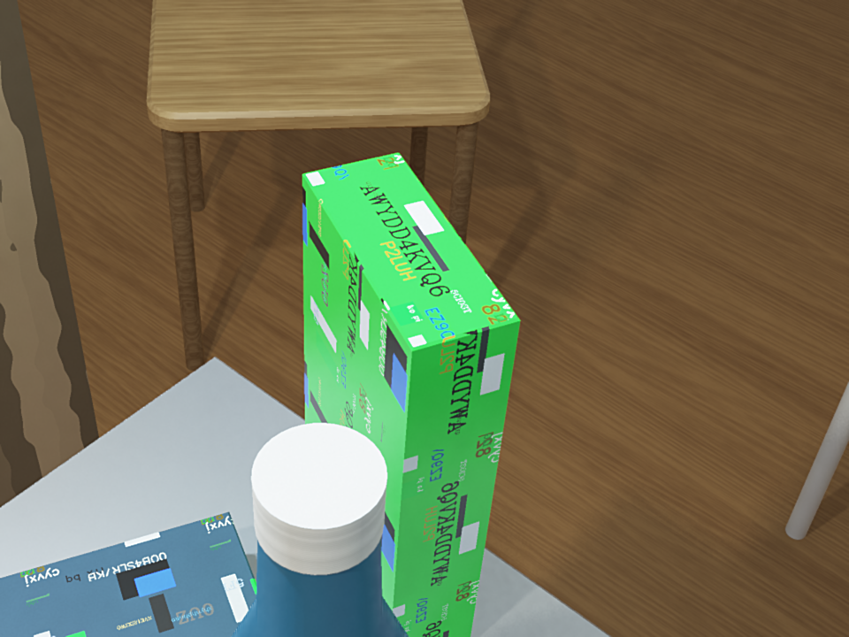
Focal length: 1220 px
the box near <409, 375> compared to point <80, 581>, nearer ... box near <409, 375>
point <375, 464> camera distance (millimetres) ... 275
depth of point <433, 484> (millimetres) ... 417
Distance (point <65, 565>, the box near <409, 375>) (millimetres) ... 195
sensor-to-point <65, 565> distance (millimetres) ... 486
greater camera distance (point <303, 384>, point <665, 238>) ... point <665, 238>
